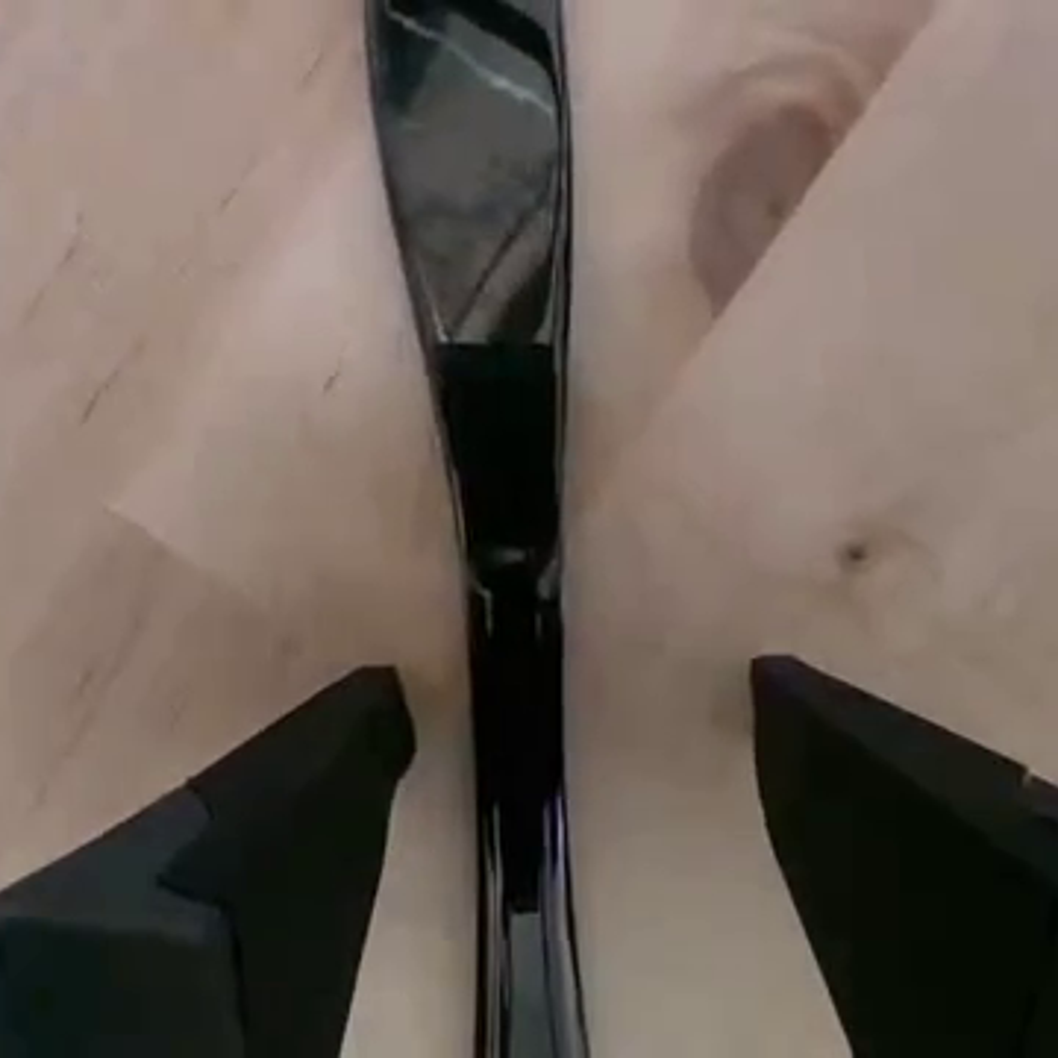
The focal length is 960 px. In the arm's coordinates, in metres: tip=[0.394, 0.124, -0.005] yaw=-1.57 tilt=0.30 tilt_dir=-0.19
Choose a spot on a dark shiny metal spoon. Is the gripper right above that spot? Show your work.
Dark shiny metal spoon: pixel (506, 618)
Where the gripper would land: (571, 704)
Offset right in the picture ≈ -0.007 m
Offset up in the picture ≈ 0.010 m
Picture right, in the arm's axes = (cos(yaw), sin(yaw)) = (cos(-1.57), sin(-1.57)) = (0.001, -1.000)
Picture up, in the arm's axes = (-sin(yaw), cos(yaw)) = (1.000, 0.001)
Move = offset right * picture right + offset up * picture up = -0.007 * (0.001, -1.000) + 0.010 * (1.000, 0.001) = (0.010, 0.007) m
Target = tip + move = (0.394, 0.124) + (0.010, 0.007) = (0.404, 0.131) m
Distance to move = sqrt(0.010^2 + 0.007^2) = 0.012 m
Lined up (within 0.02 m)? 0.012 < 0.02, so yes
